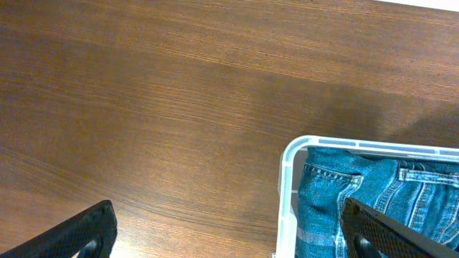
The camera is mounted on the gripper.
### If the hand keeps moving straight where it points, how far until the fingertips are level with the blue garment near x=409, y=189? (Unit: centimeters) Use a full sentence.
Moving straight along its axis, the tool tip reaches the level of the blue garment after 13.5 cm.

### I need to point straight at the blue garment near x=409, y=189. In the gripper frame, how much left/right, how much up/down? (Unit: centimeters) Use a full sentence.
The alignment correction needed for the blue garment near x=409, y=189 in the end effector's frame is 20.4 cm to the right and 10.4 cm down.

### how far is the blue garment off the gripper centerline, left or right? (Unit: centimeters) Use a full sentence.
I need to move sideways to line up with the blue garment, and the move is 20.4 cm to the right.

